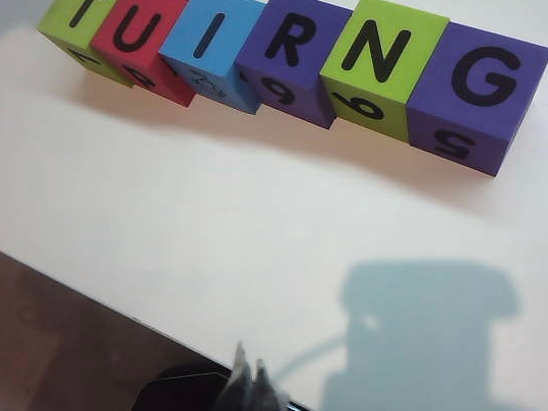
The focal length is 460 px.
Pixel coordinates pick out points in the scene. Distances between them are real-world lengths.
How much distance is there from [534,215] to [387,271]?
81 mm

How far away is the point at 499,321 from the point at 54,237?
0.284m

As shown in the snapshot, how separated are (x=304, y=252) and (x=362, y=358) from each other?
0.214ft

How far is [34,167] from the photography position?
0.351 m

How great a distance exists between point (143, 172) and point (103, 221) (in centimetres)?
4.2

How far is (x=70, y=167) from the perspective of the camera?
1.116 ft

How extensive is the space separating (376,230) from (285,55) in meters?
0.109

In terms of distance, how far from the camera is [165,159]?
0.317 metres

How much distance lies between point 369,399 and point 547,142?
0.542 ft

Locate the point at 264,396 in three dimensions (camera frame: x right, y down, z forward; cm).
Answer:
(-0.2, 3.5, 8.6)

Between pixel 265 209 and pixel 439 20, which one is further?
pixel 265 209

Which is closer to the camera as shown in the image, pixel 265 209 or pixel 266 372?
pixel 266 372

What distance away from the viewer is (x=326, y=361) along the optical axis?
24.9 cm

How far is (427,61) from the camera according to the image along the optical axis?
0.224 m

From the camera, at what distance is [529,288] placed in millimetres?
228

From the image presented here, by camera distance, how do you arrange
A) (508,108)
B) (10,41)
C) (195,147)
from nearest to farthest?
(508,108), (195,147), (10,41)

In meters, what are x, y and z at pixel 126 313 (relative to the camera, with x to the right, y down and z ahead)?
(-0.092, 0.067, 0.295)

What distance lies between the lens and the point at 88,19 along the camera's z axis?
302 millimetres

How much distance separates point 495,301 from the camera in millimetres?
232

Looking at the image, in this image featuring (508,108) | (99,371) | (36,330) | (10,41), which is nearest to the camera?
(508,108)

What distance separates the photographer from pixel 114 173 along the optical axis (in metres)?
0.327

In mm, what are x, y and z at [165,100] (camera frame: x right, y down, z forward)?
(-77, -75, 330)

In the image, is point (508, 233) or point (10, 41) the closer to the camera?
point (508, 233)
